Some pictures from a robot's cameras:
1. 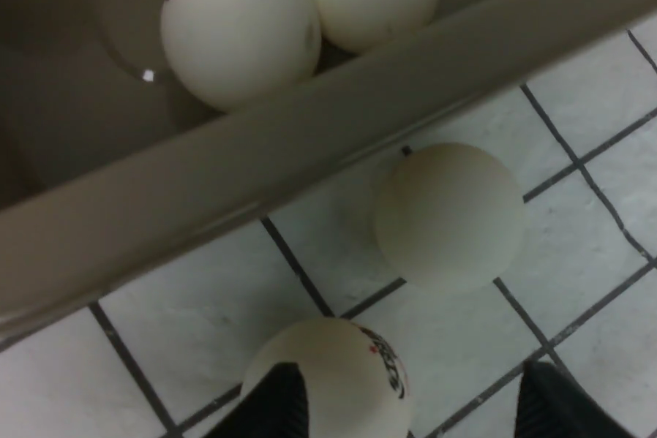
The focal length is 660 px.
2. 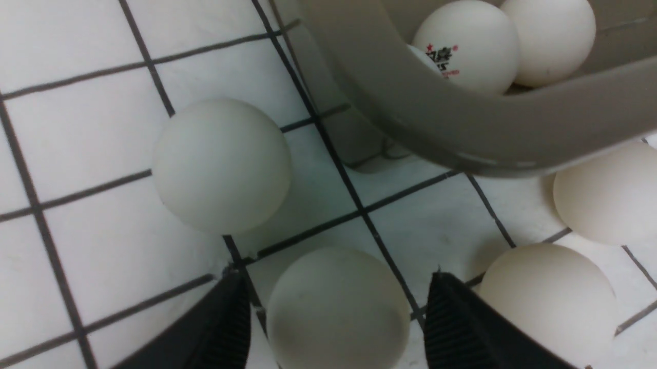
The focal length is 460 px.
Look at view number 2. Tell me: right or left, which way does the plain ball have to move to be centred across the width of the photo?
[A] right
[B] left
A
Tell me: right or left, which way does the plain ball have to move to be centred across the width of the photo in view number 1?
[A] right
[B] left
B
